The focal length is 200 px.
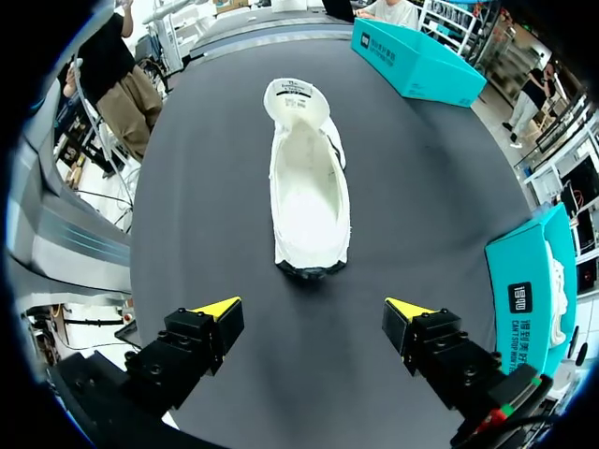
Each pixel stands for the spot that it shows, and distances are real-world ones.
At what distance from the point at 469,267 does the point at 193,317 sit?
37.3 centimetres

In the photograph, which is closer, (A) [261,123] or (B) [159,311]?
(B) [159,311]

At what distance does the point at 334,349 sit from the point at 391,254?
0.501ft

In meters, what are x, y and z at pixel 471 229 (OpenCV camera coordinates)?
(0.287, -0.001, 0.277)

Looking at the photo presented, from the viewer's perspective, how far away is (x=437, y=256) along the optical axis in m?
0.263

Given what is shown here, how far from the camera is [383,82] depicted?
1.301ft

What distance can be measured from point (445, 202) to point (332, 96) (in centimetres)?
32.1

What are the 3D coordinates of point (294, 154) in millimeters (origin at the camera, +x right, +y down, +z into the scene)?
(-23, -86, 211)

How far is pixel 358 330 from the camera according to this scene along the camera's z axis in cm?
23.3

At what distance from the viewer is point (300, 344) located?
0.743ft

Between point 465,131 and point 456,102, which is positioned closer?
point 465,131

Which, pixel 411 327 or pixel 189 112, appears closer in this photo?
pixel 411 327

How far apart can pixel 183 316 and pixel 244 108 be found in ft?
1.381

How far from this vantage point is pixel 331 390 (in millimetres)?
206

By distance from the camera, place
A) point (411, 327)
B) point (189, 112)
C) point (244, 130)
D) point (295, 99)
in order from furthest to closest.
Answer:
point (189, 112) > point (244, 130) > point (295, 99) > point (411, 327)

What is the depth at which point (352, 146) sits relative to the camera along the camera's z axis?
0.318 meters

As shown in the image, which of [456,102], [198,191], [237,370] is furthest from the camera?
[456,102]

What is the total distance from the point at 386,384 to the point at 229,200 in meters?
0.367

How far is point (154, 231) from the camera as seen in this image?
0.264 m

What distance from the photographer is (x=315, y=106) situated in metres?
0.174

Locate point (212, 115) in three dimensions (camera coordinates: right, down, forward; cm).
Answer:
(-22.9, -25.9, 34.6)

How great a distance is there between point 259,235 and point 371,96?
1.296 ft

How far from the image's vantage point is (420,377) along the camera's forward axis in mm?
207
